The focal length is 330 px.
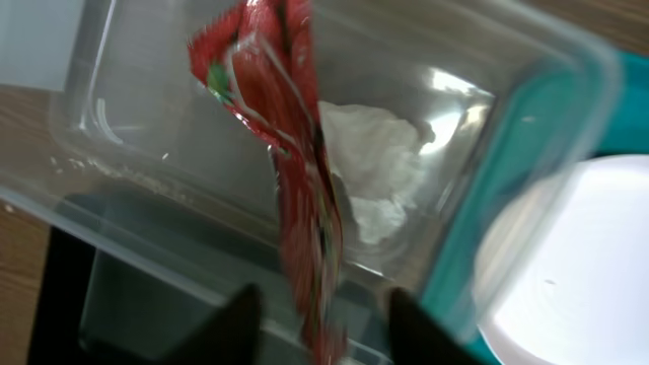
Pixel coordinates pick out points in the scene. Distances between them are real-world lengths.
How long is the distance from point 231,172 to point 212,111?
51 millimetres

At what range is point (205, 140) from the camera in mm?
263

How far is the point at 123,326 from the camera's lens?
30.9cm

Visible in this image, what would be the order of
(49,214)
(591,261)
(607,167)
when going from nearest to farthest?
(49,214)
(607,167)
(591,261)

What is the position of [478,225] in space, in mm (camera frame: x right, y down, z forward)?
(115, 32, 249)

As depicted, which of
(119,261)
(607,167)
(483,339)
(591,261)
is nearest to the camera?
(607,167)

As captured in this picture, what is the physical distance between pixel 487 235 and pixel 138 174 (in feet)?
0.927

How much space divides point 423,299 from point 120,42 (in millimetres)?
313

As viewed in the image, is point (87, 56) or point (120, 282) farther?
point (120, 282)

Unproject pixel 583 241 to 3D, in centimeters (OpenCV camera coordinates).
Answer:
(18.9, 4.2, 23.8)

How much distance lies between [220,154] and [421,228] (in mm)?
168

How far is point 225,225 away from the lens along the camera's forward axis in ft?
0.901

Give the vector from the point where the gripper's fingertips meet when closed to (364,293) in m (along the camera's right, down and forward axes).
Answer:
(0.033, 0.056, 0.175)

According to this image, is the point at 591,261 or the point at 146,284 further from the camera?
the point at 146,284

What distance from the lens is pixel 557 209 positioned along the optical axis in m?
0.235

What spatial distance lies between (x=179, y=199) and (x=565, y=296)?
1.032 feet

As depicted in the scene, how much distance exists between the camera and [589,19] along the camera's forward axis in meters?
0.219

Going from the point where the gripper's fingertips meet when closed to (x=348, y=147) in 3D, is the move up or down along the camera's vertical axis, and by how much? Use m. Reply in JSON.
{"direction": "up", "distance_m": 0.056}

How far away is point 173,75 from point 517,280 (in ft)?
1.013

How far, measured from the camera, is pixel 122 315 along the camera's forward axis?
306 millimetres

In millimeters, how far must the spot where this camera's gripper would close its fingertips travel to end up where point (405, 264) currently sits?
180

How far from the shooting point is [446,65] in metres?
0.228

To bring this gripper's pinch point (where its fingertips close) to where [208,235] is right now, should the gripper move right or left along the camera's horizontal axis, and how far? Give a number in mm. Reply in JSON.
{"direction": "left", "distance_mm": 98}

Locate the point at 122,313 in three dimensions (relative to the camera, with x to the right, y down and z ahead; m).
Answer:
(-0.191, 0.122, 0.306)

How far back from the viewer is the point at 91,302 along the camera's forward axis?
308mm

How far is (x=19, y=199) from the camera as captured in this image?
0.614 feet

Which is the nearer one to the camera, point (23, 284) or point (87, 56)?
point (87, 56)
